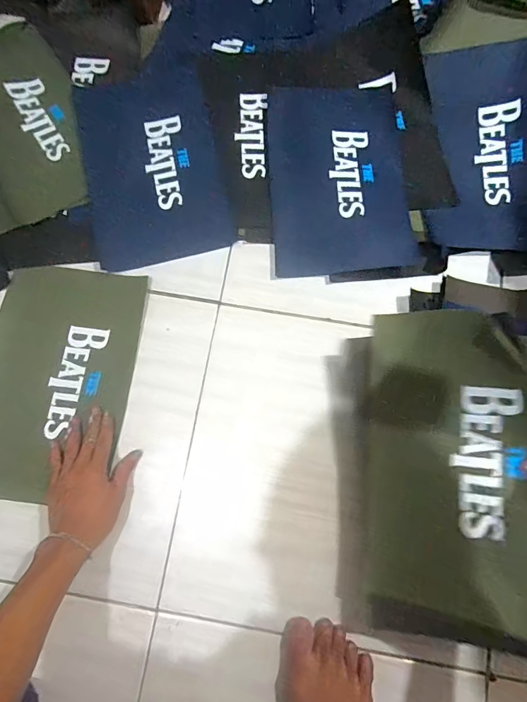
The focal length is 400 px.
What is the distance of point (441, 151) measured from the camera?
63.2 cm

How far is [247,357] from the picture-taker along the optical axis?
57.2cm

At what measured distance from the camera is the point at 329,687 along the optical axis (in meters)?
0.445

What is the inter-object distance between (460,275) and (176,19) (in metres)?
0.658

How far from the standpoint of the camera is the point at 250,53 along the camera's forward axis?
681 mm

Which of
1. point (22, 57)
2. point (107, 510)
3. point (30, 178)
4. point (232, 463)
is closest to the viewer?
point (107, 510)

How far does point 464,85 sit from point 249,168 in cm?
36.6

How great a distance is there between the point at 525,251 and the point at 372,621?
1.808ft

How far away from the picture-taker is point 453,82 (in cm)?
63.4

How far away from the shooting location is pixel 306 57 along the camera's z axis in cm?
66.5

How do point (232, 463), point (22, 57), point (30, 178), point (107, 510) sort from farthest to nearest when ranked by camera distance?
point (22, 57)
point (30, 178)
point (232, 463)
point (107, 510)

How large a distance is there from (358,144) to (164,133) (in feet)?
1.019

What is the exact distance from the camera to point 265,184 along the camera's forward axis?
0.617m

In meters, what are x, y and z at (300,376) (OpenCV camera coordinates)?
(0.054, 0.037, 0.581)

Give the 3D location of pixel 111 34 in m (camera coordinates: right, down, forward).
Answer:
(-0.259, -0.539, 0.678)

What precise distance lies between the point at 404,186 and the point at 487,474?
0.432m

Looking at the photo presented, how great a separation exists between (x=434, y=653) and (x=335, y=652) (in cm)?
12.3

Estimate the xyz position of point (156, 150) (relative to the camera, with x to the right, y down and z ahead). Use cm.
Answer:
(-17.0, -32.0, 63.4)

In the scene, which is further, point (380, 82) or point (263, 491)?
point (380, 82)

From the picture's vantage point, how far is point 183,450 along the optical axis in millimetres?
535

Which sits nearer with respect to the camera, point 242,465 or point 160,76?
point 242,465

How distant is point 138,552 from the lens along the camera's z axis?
500 mm
